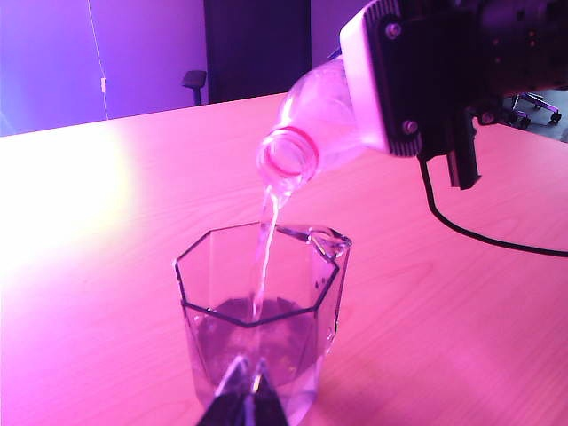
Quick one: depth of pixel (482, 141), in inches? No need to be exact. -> approximately 26 in
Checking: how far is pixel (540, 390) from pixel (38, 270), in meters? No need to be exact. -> approximately 0.40 m
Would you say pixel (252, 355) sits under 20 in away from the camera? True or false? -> true
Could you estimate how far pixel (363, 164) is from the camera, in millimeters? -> approximately 567 mm
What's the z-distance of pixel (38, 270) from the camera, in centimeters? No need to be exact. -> approximately 35 cm
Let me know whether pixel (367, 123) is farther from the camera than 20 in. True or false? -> false
